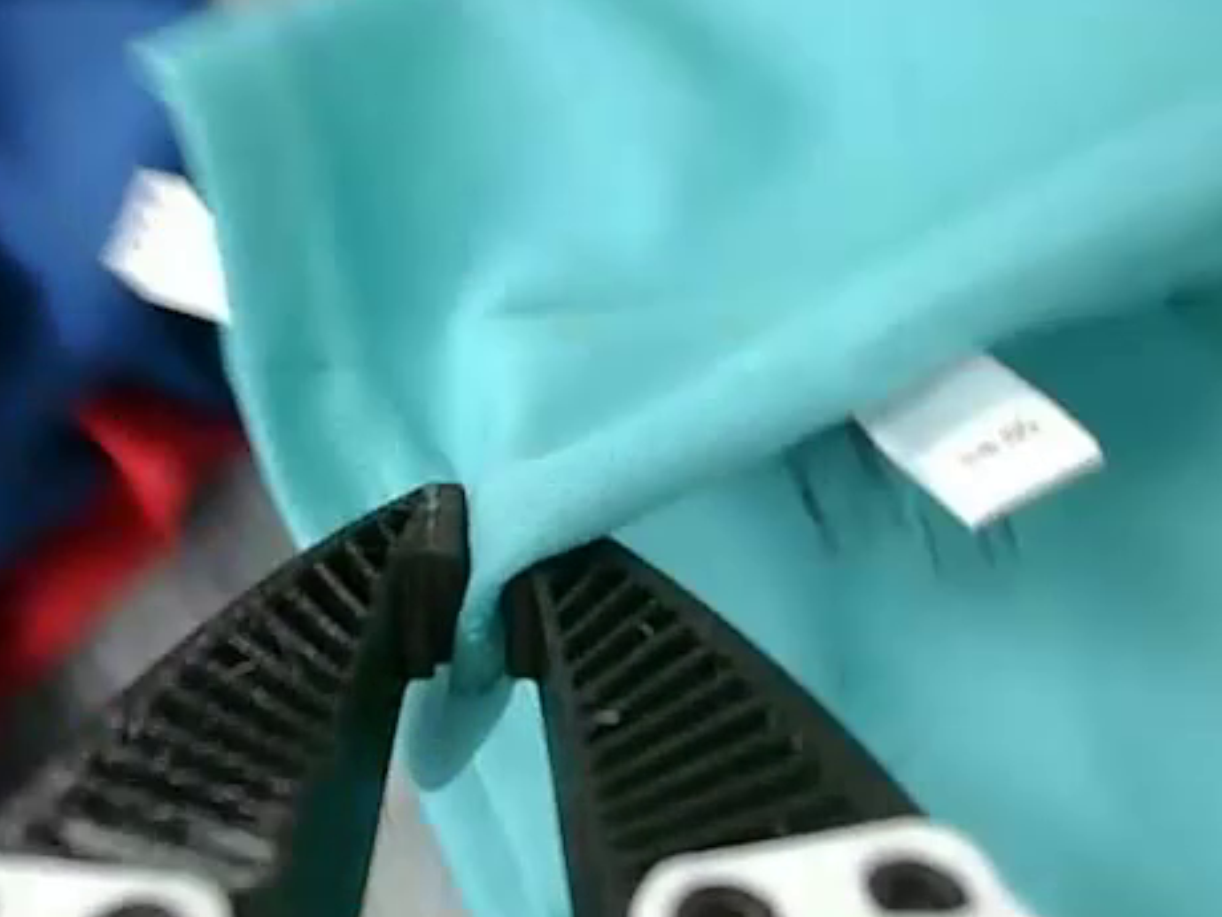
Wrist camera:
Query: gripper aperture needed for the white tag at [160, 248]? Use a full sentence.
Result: Side to side, the width of the white tag at [160, 248] is about 14 mm.
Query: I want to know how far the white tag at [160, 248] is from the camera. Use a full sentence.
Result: As far as I can tell, the white tag at [160, 248] is 154 mm from the camera.
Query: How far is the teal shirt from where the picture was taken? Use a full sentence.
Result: The teal shirt has a depth from the camera of 165 mm.
